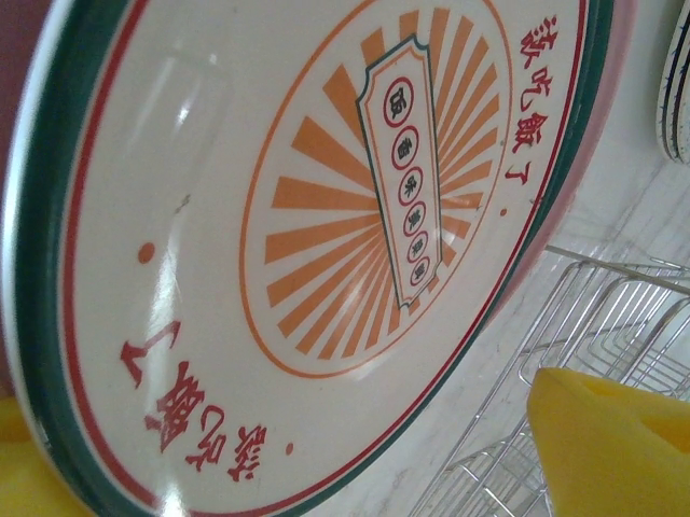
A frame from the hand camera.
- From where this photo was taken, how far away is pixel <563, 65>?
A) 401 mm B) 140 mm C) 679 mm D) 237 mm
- B
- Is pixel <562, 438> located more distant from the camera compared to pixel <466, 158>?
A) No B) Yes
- A
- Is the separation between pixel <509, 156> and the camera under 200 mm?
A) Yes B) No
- A
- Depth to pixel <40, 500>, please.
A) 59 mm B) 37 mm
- A
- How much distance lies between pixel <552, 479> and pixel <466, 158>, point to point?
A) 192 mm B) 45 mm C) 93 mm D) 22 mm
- C
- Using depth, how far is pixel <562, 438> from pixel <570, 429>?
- 4 mm
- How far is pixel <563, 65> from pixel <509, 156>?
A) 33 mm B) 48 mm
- A
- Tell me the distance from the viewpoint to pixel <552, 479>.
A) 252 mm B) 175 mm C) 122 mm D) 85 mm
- D
